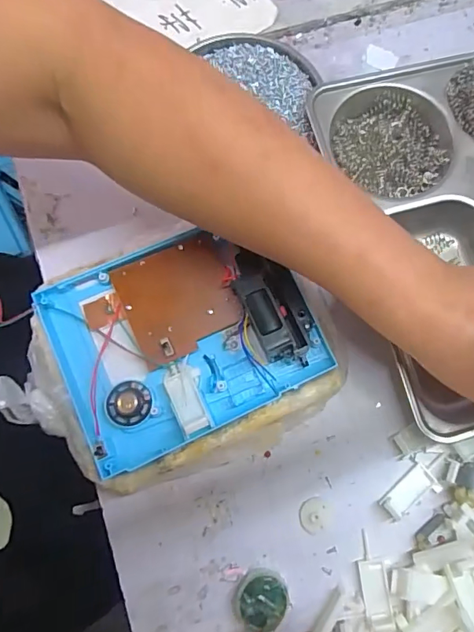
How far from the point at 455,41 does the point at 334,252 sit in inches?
12.75

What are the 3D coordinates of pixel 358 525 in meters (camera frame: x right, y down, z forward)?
(0.087, 0.147, 0.313)

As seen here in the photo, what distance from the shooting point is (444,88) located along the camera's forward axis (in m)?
0.35

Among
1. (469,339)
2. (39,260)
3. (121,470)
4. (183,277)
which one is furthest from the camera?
(39,260)

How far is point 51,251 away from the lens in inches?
15.19

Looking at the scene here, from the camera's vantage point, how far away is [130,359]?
0.33m

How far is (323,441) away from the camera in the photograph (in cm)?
33.0

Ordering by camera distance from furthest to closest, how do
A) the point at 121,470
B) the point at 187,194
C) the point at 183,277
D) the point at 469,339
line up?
the point at 183,277 → the point at 121,470 → the point at 187,194 → the point at 469,339

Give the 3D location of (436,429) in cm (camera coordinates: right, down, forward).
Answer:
(13.3, 7.5, 28.9)

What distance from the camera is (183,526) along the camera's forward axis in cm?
32.6

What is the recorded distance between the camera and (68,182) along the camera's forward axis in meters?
0.40

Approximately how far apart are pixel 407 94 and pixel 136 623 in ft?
1.41

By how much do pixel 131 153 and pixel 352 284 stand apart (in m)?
0.13

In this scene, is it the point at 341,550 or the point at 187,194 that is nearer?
the point at 187,194

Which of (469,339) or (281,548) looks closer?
(469,339)

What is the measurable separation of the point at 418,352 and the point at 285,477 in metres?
0.15

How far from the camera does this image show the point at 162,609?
31.4 centimetres

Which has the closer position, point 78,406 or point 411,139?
point 78,406

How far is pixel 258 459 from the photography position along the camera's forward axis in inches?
13.12

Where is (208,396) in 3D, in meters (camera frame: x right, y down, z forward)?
(-0.017, 0.054, 0.317)

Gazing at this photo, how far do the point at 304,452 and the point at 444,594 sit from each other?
0.416 feet

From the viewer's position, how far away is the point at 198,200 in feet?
0.80

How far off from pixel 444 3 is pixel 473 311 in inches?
13.99
